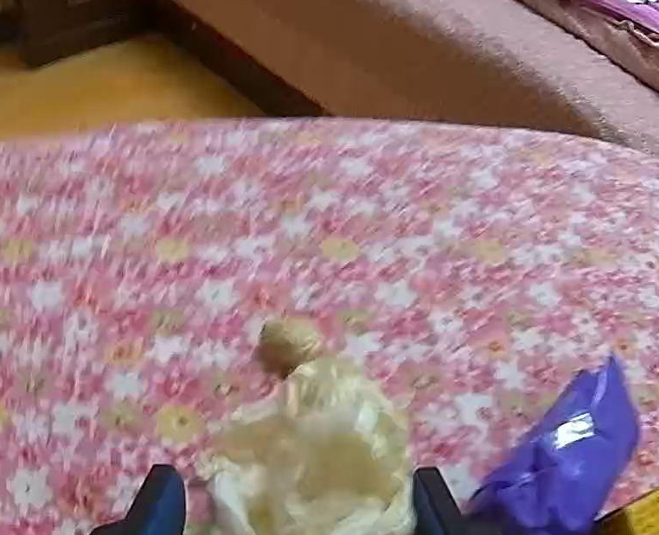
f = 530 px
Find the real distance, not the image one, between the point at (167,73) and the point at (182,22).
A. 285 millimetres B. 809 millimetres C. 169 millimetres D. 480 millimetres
C.
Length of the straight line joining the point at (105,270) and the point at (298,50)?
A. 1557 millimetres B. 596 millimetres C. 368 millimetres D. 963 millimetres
D.
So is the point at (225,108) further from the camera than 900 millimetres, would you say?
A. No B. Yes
B.
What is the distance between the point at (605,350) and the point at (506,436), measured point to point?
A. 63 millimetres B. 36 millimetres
A.
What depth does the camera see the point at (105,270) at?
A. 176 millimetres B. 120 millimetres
A.
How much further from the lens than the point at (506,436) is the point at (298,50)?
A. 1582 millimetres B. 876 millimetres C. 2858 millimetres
B.
